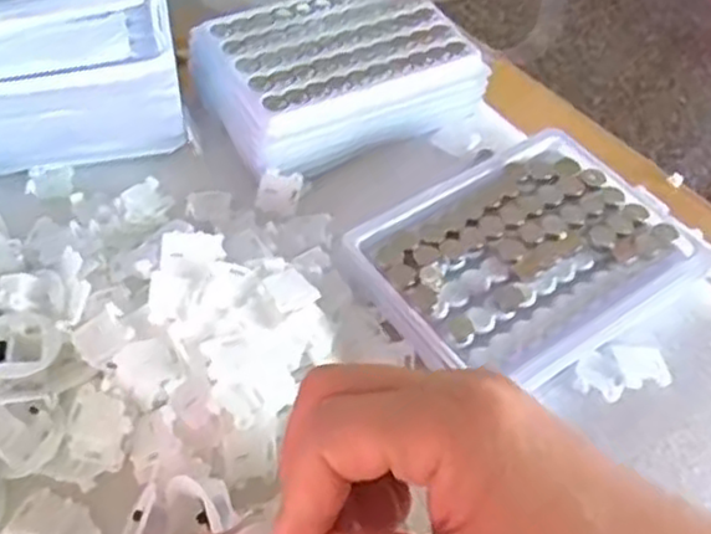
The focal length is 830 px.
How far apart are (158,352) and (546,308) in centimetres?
15.7

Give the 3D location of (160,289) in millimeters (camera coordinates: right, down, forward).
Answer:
(-77, 9, 324)

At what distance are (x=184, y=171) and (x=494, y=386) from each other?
24.8 cm

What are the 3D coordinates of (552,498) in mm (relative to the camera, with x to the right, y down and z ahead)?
(47, 55, 198)

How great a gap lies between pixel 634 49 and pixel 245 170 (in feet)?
5.043

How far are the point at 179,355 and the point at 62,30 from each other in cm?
15.3

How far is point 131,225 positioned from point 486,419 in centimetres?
22.8

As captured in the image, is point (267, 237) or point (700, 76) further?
point (700, 76)

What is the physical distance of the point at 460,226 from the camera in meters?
0.359

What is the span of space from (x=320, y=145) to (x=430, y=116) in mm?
71

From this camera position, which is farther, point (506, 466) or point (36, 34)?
point (36, 34)

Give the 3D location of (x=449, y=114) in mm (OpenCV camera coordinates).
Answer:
(50, -81, 443)

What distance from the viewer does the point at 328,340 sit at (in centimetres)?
33.4

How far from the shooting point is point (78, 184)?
0.399 meters

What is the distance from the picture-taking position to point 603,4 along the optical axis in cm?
187.6

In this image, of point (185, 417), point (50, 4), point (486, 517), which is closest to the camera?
point (486, 517)

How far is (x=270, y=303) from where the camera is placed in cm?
33.0

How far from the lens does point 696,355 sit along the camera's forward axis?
0.360 m

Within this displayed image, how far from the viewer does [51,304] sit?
0.333m

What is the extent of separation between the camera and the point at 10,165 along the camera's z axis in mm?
393

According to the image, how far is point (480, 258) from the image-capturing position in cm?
35.5

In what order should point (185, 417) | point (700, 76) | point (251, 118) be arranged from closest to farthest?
point (185, 417) < point (251, 118) < point (700, 76)

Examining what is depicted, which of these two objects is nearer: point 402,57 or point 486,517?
point 486,517
